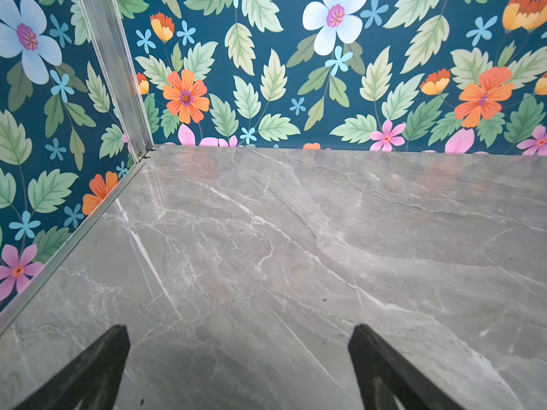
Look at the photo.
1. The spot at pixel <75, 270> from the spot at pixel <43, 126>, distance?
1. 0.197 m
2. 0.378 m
1
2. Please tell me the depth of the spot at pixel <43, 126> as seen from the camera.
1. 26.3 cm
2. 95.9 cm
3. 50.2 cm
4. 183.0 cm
1
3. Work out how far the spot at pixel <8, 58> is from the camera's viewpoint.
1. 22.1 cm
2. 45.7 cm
1
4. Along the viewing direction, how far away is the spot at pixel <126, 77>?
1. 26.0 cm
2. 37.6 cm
2
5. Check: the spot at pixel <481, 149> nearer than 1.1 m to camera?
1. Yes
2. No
1
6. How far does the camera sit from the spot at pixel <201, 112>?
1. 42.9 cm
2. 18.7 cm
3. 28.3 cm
1
